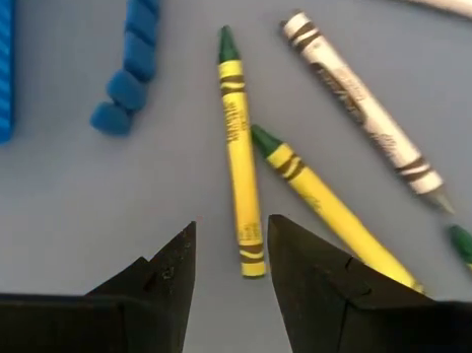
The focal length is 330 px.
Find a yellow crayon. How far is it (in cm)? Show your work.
Pixel: (229, 68)
Edges: (225, 26), (254, 277)
Apparent size = sqrt((254 - 225)**2 + (277 - 26)**2) = 253 px
Real size ~ 9.2 cm
Depth = focal length * real size / apparent size = 330 * 9.2 / 253 = 12.0 cm
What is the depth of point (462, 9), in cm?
11.6
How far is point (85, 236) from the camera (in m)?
0.13
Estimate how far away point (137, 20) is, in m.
0.11
